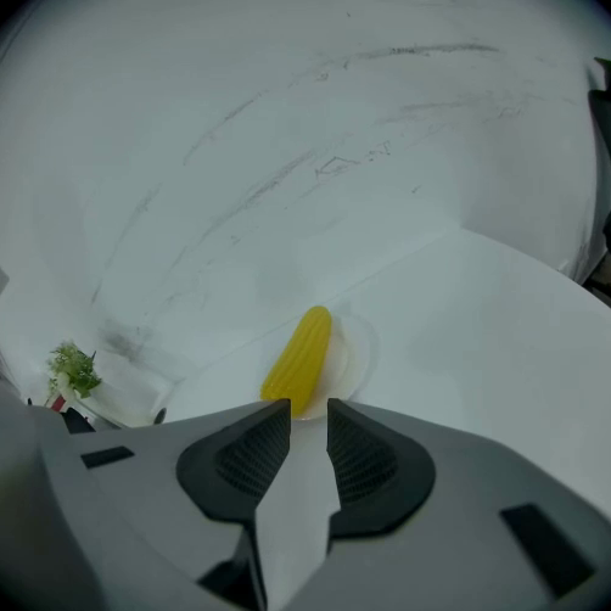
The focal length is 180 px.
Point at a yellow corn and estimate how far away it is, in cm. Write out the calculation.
Pixel: (295, 375)
Edges: (285, 348), (320, 368)
Apparent size = √((320 − 285)² + (368 − 348)²) = 40 px
Actual size ≈ 4.7 cm
Distance from the camera = focal length × actual size ÷ apparent size = 180 × 4.7 ÷ 40 = 21.1 cm
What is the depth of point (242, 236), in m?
0.26
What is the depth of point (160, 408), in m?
0.41
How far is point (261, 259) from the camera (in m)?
0.28
